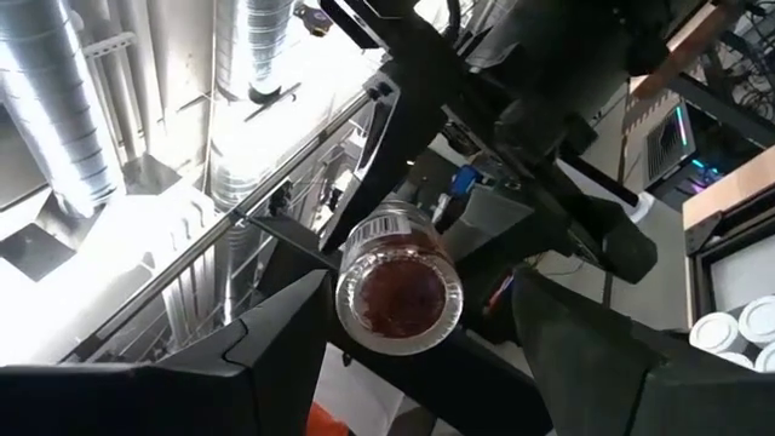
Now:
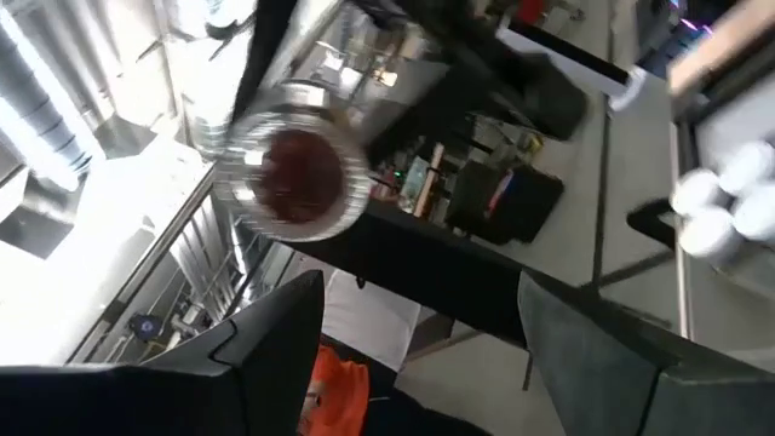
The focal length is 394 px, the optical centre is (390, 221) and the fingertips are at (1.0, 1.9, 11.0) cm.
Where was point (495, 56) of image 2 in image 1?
[566, 195]
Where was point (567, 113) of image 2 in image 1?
[630, 253]
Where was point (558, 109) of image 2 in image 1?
[622, 250]
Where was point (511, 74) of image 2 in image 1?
[581, 213]
